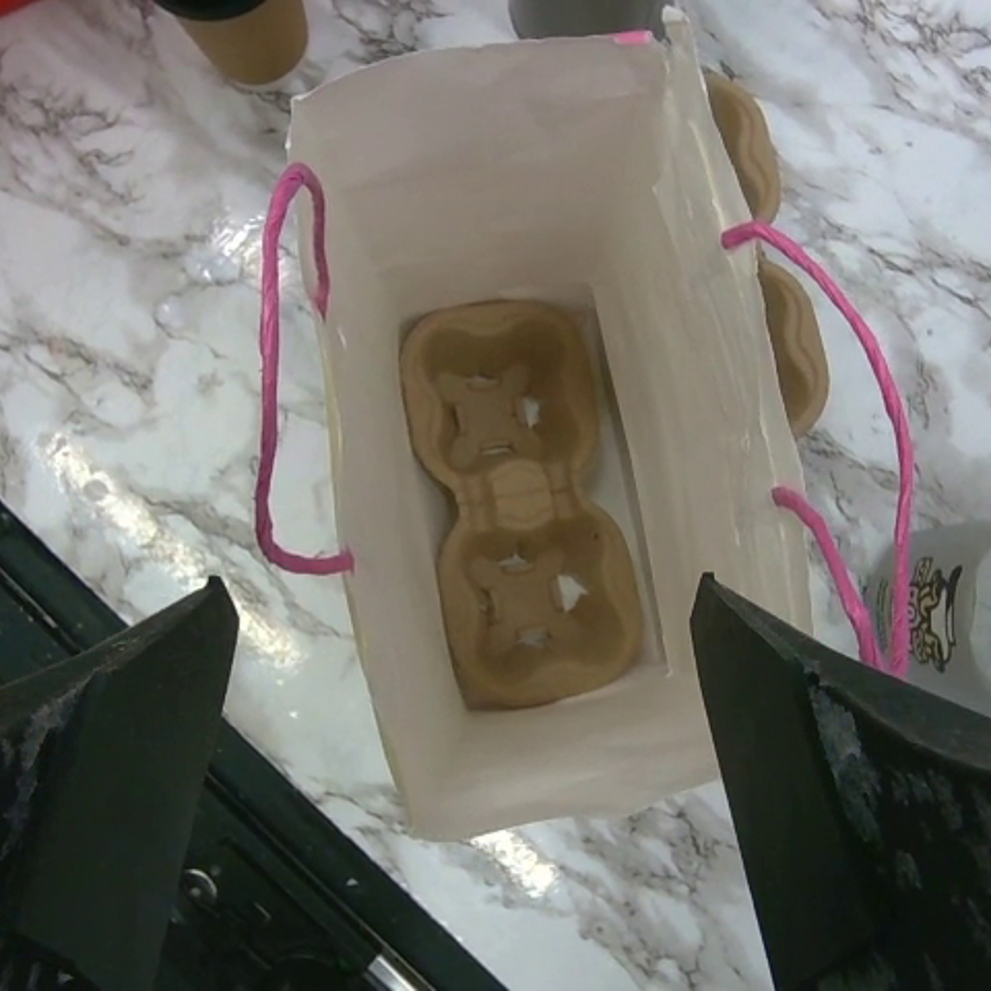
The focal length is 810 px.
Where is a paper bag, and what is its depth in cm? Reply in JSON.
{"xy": [527, 170], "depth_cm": 30.4}
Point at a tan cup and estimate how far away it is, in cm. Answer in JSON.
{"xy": [257, 46], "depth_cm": 46.4}
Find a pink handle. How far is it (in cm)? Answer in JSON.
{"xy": [748, 232], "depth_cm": 22.5}
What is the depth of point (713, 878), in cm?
45.7
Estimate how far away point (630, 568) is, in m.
0.442
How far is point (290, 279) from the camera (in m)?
0.509
